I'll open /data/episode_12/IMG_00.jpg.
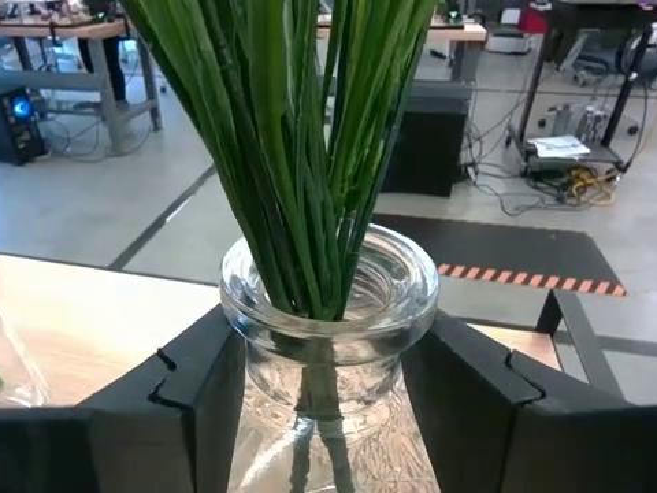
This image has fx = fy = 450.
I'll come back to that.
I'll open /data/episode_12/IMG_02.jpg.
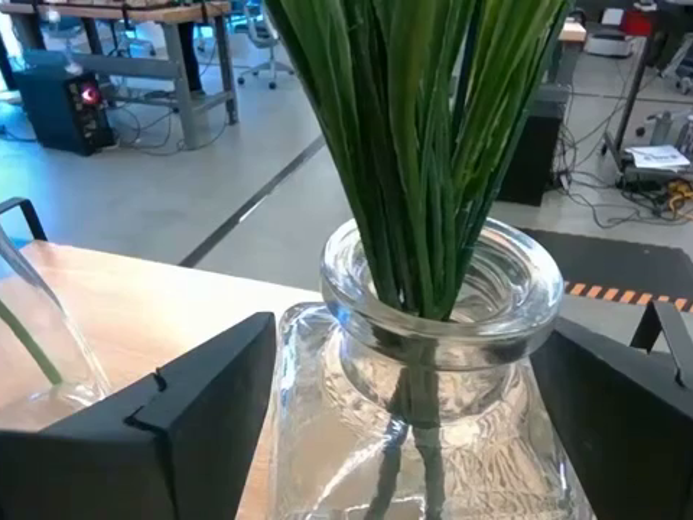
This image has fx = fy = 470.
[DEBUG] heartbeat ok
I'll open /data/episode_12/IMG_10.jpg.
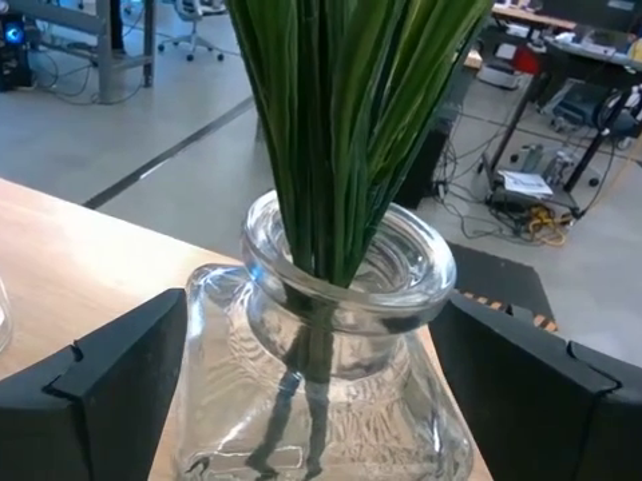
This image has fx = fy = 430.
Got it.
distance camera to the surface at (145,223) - 6.5 ft
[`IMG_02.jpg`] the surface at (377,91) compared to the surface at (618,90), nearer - the surface at (377,91)
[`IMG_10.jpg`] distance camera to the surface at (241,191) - 7.9 ft
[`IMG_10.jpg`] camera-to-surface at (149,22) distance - 10.7 ft
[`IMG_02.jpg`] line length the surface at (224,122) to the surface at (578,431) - 12.8 ft
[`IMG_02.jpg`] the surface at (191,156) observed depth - 10.3 ft
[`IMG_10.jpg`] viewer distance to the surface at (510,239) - 8.7 ft
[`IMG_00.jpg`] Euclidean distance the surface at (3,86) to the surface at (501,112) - 11.8 ft
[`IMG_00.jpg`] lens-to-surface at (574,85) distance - 12.4 ft
